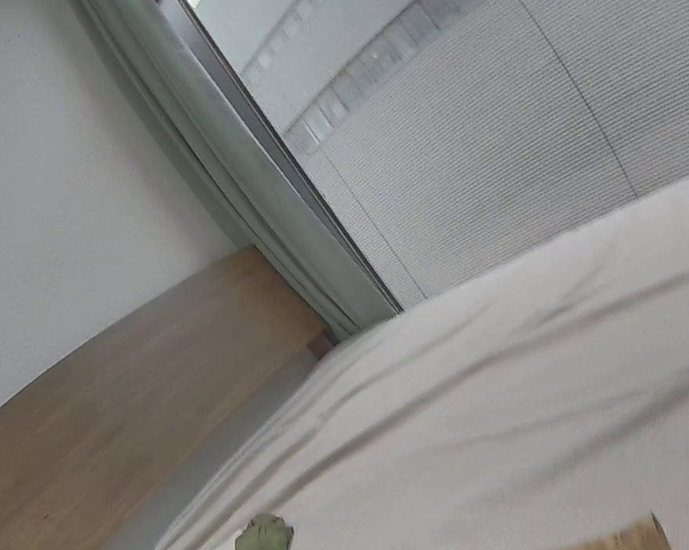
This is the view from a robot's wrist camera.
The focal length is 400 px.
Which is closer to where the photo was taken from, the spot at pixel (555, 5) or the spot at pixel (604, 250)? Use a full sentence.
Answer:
Of the spot at pixel (555, 5) and the spot at pixel (604, 250), the camera is closer to the spot at pixel (604, 250).
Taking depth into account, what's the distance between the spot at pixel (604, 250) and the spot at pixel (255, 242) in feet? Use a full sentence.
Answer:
The spot at pixel (604, 250) and the spot at pixel (255, 242) are 3.6 ft apart.
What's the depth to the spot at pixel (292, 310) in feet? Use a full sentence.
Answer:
From where the picture was taken, the spot at pixel (292, 310) is about 4.6 ft away.
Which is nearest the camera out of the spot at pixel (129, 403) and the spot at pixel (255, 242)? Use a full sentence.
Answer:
Between the spot at pixel (129, 403) and the spot at pixel (255, 242), the one closer to the camera is the spot at pixel (129, 403).
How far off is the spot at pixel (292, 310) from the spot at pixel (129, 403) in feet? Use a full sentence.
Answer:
The spot at pixel (129, 403) and the spot at pixel (292, 310) sit about 1.9 ft from each other.
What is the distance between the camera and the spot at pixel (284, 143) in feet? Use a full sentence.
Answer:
The range from the camera to the spot at pixel (284, 143) is 4.6 ft.
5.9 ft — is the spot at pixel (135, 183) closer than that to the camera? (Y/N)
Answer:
Y
